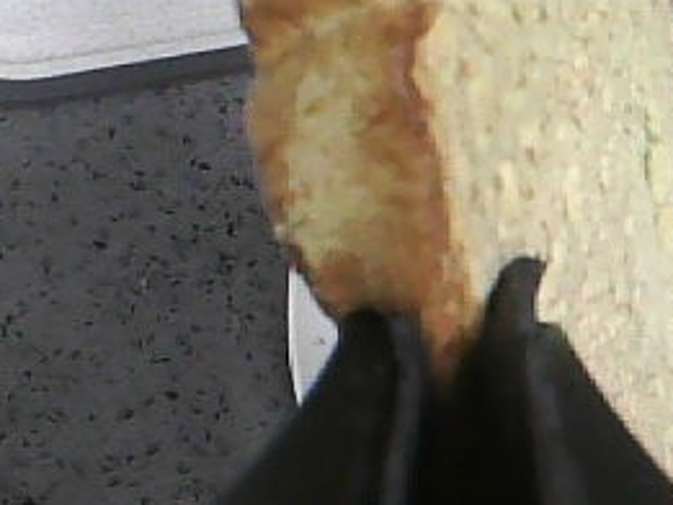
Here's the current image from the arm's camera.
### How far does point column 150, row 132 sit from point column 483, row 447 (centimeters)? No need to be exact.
23cm

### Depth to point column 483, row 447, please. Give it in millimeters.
114mm

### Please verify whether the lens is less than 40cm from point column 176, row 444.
yep

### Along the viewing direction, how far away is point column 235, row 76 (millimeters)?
344mm

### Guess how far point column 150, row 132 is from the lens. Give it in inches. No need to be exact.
13in

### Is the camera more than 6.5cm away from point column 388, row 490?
yep

